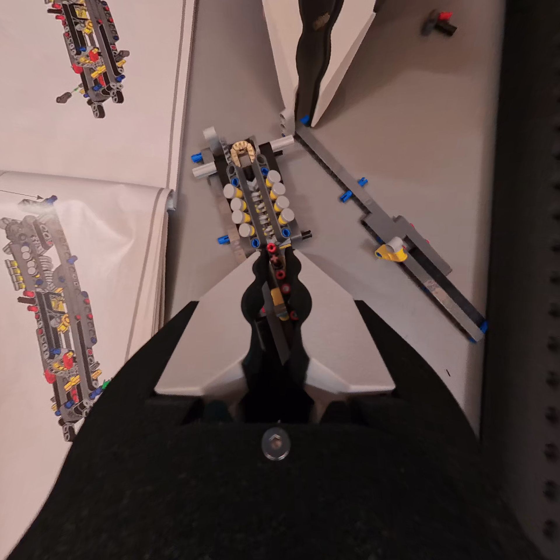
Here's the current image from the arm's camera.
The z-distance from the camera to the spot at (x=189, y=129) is 17.8 cm.
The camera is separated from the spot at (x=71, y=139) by 17.0 cm.
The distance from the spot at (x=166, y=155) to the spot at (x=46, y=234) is 9.4 cm.
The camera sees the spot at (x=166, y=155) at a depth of 17.2 cm.
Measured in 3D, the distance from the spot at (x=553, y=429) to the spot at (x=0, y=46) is 46.3 cm.
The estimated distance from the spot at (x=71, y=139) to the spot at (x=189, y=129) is 8.4 cm.
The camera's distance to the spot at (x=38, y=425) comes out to 15.4 cm.
